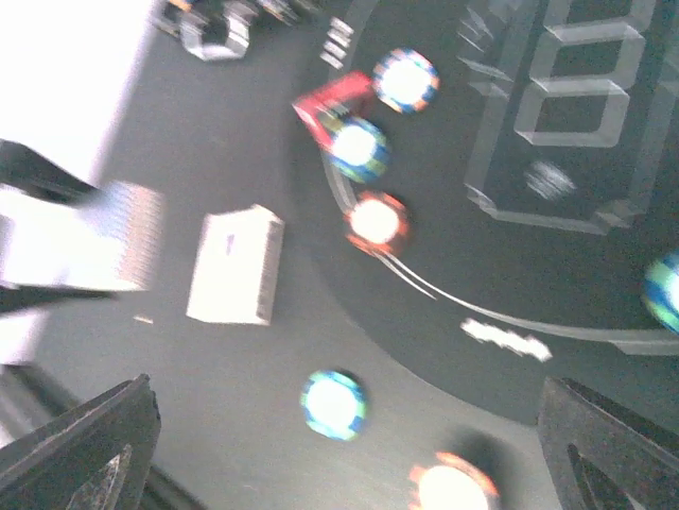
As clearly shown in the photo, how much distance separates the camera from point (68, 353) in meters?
0.497

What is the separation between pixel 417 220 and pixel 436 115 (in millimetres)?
77

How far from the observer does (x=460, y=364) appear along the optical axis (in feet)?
0.762

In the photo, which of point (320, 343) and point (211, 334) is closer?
point (320, 343)

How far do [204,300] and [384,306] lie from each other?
161mm

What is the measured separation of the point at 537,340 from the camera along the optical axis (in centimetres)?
21.4

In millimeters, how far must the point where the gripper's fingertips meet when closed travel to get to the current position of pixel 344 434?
179

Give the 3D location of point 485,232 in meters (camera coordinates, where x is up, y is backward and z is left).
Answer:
(0.014, -0.245, -0.089)

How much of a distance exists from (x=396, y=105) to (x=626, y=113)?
5.67 inches

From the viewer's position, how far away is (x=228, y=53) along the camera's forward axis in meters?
0.463

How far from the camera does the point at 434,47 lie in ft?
0.998

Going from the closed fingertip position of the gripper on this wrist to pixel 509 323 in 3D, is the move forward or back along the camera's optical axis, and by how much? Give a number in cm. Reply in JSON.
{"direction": "forward", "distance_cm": 12.8}

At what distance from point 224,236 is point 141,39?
47.3 centimetres

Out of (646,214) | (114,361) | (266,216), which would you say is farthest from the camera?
(114,361)

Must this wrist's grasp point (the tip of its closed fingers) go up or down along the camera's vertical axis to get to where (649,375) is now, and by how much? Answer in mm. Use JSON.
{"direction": "down", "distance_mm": 20}

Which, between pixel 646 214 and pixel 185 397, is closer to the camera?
pixel 646 214

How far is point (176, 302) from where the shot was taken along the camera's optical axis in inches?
15.75

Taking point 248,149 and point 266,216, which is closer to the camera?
point 266,216

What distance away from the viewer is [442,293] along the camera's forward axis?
0.249m

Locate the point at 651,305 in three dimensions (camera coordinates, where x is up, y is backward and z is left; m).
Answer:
(-0.022, -0.186, -0.144)

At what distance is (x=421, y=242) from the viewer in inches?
10.49

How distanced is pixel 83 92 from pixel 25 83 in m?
0.073

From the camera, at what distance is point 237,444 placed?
310mm

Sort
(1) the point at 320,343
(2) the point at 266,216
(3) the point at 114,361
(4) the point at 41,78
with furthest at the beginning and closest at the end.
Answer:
(4) the point at 41,78, (3) the point at 114,361, (2) the point at 266,216, (1) the point at 320,343

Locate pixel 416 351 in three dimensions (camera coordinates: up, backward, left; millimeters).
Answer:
(-57, -249, -49)

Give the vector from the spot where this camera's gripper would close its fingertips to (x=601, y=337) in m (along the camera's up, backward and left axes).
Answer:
(-0.006, -0.103, -0.125)

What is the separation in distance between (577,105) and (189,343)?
344mm
